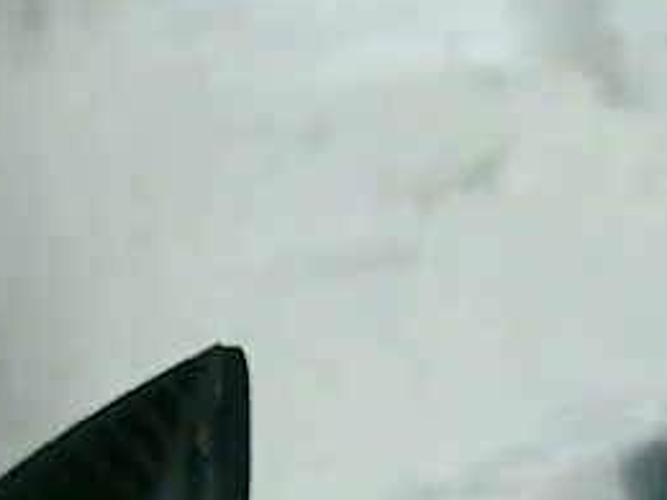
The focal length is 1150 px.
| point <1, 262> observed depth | 21.1 cm |
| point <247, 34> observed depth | 18.7 cm |
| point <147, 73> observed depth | 19.1 cm |
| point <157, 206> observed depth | 20.4 cm |
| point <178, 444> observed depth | 11.8 cm |
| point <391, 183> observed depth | 20.0 cm |
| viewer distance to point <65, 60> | 19.1 cm |
